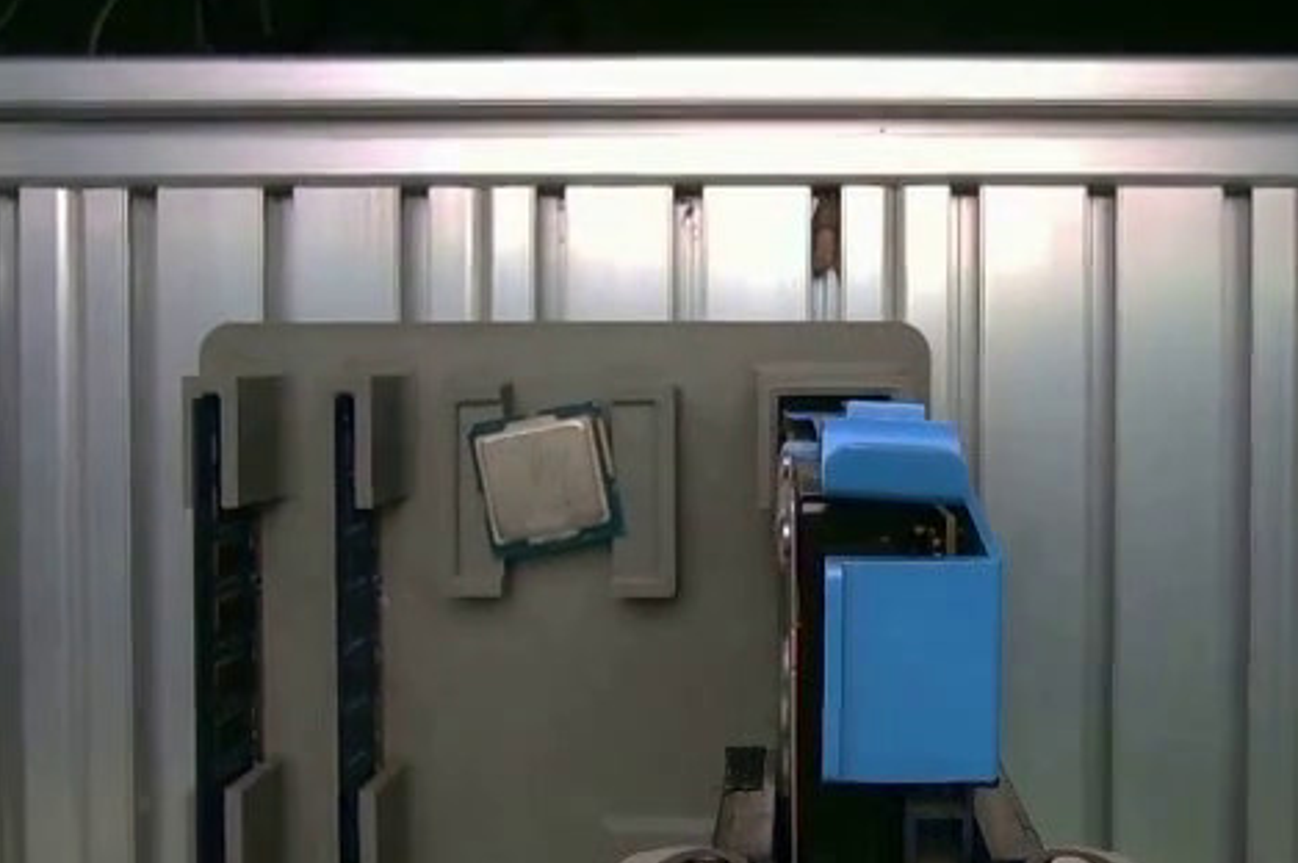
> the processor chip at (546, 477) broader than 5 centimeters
No.
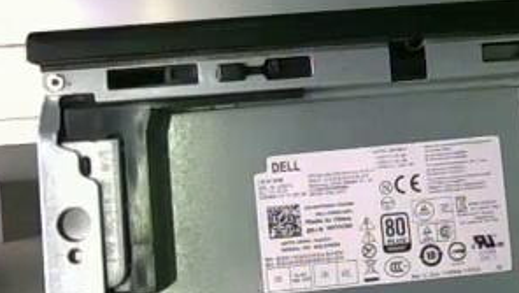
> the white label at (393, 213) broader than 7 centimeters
No.
